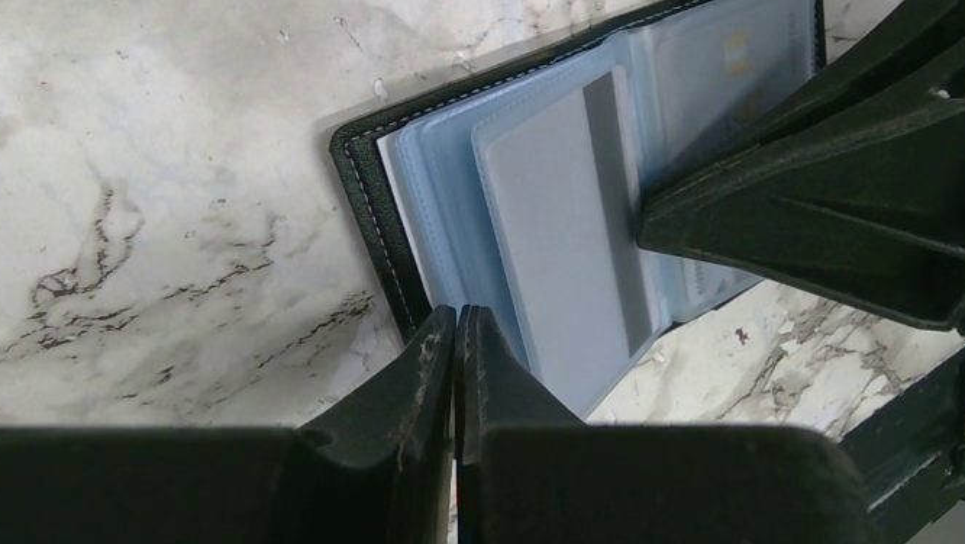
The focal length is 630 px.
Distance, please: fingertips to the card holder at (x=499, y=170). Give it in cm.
The gap is 3.6cm.
